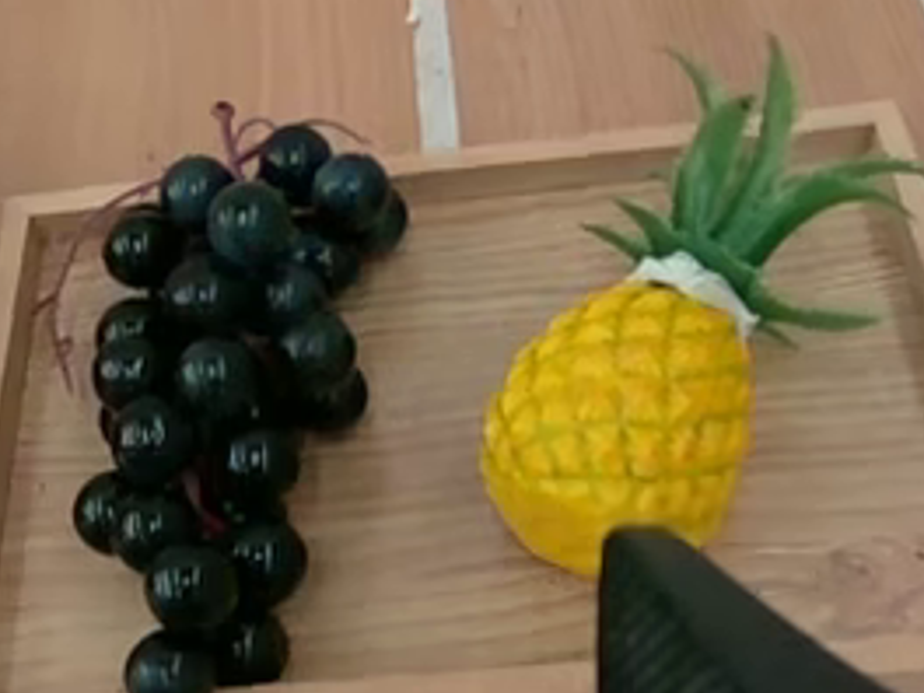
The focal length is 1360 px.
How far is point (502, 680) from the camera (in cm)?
30.0
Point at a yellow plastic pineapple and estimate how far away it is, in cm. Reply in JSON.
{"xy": [624, 411], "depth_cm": 28.7}
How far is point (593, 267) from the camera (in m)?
0.380
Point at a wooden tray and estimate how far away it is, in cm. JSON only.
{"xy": [890, 526], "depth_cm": 32.3}
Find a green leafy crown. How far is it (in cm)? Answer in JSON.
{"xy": [733, 194], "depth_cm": 32.7}
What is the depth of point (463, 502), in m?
0.344
